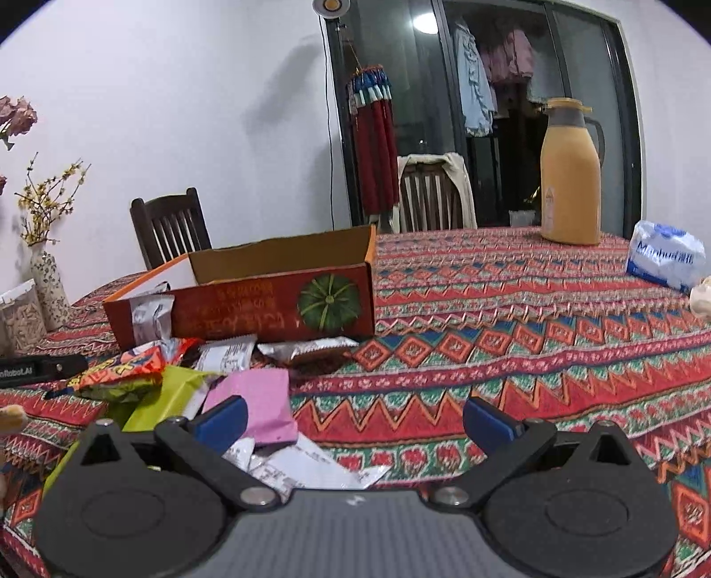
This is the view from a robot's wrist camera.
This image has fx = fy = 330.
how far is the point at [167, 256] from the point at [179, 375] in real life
101.6 cm
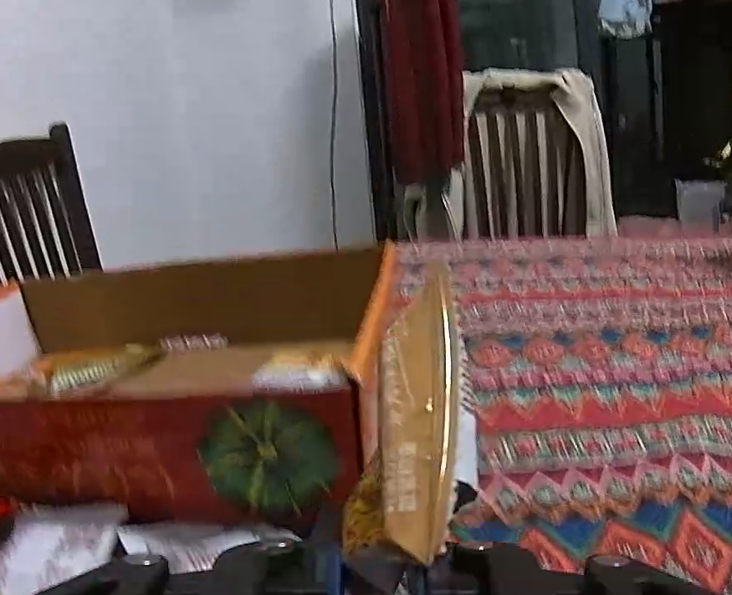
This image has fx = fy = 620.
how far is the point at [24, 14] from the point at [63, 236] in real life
50.3 cm
